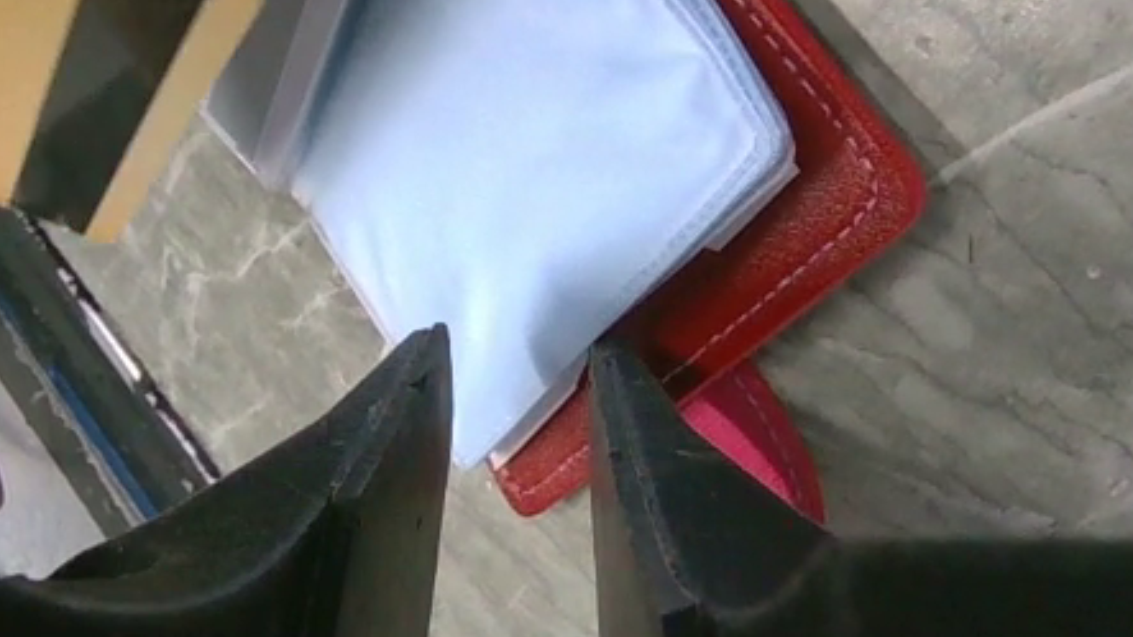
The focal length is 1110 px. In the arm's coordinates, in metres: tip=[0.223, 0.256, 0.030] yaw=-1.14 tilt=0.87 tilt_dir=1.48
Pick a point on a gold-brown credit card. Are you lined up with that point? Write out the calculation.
Gold-brown credit card: pixel (29, 37)
Going straight down, the gripper lands at: (541, 342)
Error right in the picture ≈ -0.053 m
Error up in the picture ≈ 0.041 m
Picture right, in the arm's axes = (cos(yaw), sin(yaw)) = (cos(-1.14), sin(-1.14)) = (0.418, -0.909)
Picture up, in the arm's axes = (-sin(yaw), cos(yaw)) = (0.909, 0.418)
Move = error right · picture right + error up · picture up = -0.053 · (0.418, -0.909) + 0.041 · (0.909, 0.418) = (0.015, 0.065) m
New position = tip + move = (0.223, 0.256) + (0.015, 0.065) = (0.238, 0.321) m
Distance to move = √(0.015² + 0.065²) = 0.067 m
Lined up (within 0.02 m)? 0.067 ≥ 0.02, so no
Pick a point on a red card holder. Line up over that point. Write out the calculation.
Red card holder: pixel (842, 211)
Going straight down, the gripper lands at: (541, 342)
Error right in the picture ≈ 0.039 m
Error up in the picture ≈ 0.032 m
Picture right, in the arm's axes = (cos(yaw), sin(yaw)) = (cos(-1.14), sin(-1.14)) = (0.418, -0.909)
Picture up, in the arm's axes = (-sin(yaw), cos(yaw)) = (0.909, 0.418)
Move = error right · picture right + error up · picture up = 0.039 · (0.418, -0.909) + 0.032 · (0.909, 0.418) = (0.045, -0.022) m
New position = tip + move = (0.223, 0.256) + (0.045, -0.022) = (0.268, 0.234) m
Distance to move = √(0.045² + (-0.022)²) = 0.050 m
Lined up before the move (within 0.02 m)? 0.050 ≥ 0.02, so no
